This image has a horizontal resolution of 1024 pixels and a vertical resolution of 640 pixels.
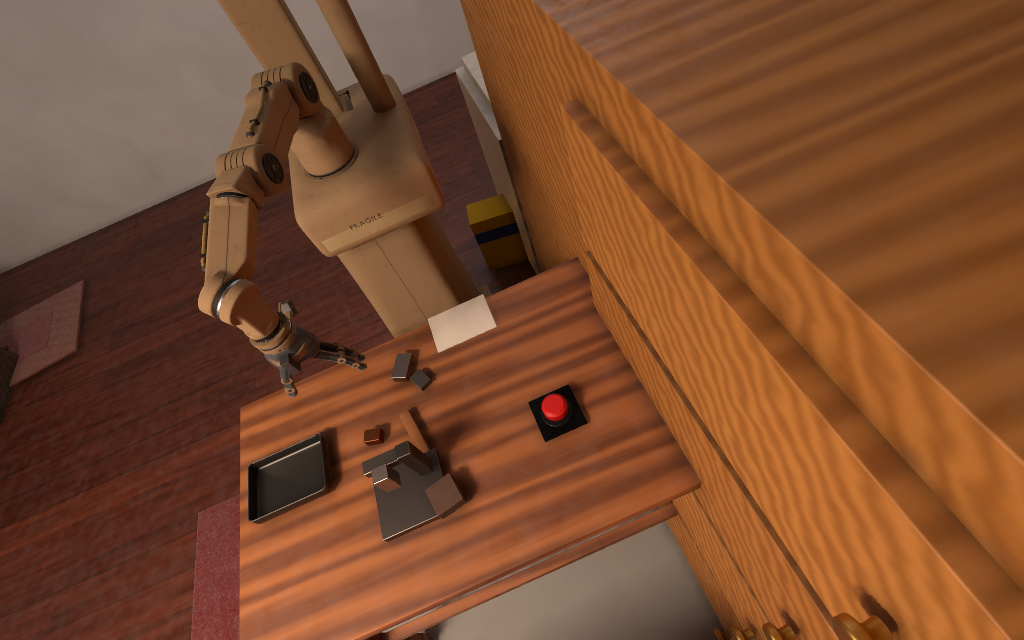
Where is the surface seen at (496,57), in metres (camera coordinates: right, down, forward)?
(-0.032, -0.550, 0.993)

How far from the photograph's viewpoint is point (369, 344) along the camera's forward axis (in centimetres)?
207.4

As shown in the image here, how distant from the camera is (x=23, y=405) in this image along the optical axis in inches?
94.41

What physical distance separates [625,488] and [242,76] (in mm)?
3195

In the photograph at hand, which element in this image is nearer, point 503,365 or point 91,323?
point 503,365

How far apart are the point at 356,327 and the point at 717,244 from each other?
193.6cm

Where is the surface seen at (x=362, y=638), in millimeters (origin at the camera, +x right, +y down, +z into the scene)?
(-244, 520, 773)

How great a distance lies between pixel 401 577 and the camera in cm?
79.4

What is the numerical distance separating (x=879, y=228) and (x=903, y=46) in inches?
8.61

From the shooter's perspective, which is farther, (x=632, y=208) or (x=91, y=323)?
(x=91, y=323)

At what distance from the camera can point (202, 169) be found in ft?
10.225

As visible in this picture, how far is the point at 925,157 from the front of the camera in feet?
1.131

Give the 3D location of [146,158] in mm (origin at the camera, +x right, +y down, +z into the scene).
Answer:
(-2280, -1007, 2956)

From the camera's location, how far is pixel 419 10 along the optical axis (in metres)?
2.859

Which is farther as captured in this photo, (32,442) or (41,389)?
(41,389)

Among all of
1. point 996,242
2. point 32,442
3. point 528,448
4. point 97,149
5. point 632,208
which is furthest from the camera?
point 97,149

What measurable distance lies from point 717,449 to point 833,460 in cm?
28.4

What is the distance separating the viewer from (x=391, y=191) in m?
0.928

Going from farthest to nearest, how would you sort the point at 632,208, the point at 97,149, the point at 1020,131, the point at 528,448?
the point at 97,149 → the point at 528,448 → the point at 632,208 → the point at 1020,131

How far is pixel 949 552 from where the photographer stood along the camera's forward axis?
11.16 inches

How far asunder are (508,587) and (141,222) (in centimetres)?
337.4

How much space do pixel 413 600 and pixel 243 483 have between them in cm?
45.1

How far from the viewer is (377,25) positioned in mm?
2843
